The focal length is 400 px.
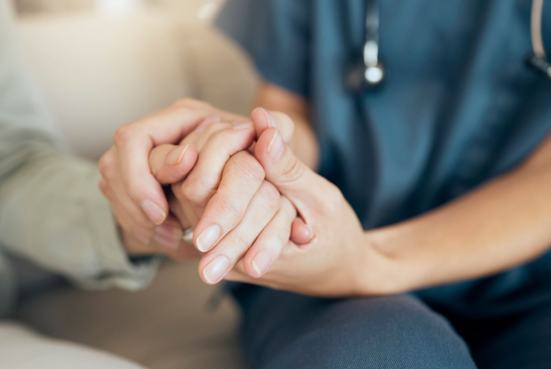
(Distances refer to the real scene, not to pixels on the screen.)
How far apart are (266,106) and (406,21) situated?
21 centimetres

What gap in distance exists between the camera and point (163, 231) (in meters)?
0.34

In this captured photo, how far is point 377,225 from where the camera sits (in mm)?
476

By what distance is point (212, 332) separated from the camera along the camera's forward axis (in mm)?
528

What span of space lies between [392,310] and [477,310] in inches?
6.7

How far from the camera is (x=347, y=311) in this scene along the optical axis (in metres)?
0.34

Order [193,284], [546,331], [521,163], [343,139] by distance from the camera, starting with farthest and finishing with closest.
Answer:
[193,284] > [343,139] > [521,163] > [546,331]

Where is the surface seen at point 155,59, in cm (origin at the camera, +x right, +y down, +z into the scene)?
(-20, -21, 67)

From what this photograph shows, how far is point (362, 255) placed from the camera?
34 cm

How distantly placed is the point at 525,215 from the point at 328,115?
236mm

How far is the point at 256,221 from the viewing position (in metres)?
0.27

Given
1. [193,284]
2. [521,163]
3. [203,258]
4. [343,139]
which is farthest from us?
[193,284]

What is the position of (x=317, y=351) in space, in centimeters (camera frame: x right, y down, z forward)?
(3, 13, 30)

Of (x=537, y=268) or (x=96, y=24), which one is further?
(x=96, y=24)

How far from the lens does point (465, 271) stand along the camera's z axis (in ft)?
1.28

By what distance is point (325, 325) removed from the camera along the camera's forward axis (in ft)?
1.08

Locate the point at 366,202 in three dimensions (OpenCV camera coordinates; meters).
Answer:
(0.11, 0.02, 0.50)

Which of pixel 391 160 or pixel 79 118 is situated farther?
pixel 79 118

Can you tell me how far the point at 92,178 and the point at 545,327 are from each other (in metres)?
0.47

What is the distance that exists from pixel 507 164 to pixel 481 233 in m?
0.09

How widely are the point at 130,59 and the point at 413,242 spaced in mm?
526

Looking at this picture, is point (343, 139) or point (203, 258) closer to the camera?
point (203, 258)

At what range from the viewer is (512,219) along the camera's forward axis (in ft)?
1.25
